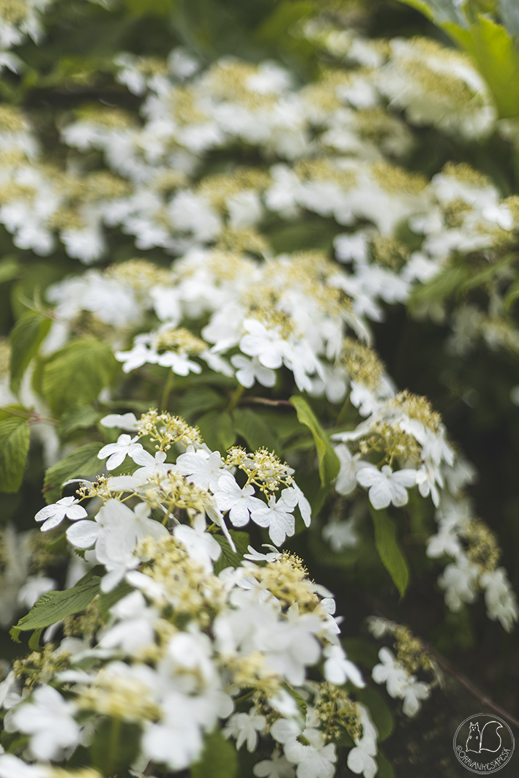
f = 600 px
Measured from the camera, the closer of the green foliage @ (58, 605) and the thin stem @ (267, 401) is the green foliage.
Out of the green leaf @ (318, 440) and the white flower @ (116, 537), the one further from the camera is the green leaf.
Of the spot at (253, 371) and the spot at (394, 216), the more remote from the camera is the spot at (394, 216).
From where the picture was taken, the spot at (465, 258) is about 47.4 cm away.
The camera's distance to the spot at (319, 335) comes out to 39.0 cm.
